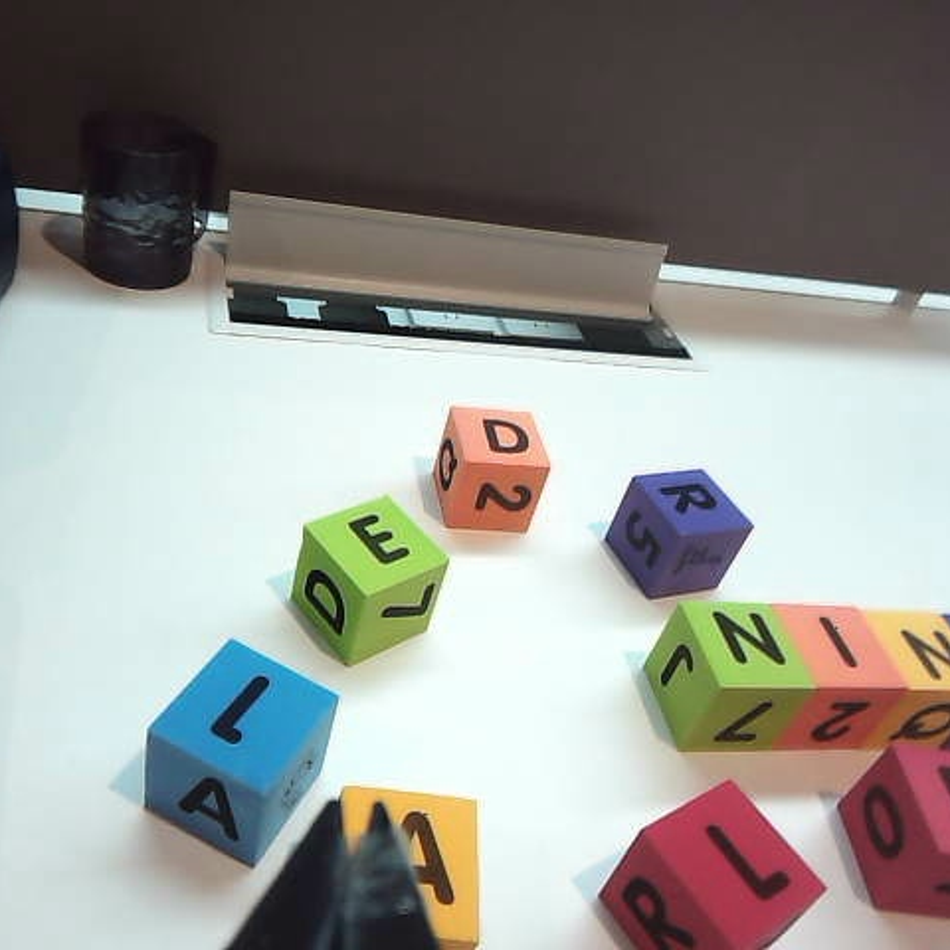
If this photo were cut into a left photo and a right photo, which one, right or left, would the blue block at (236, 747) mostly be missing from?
right
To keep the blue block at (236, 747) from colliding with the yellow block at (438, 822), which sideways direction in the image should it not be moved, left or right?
right
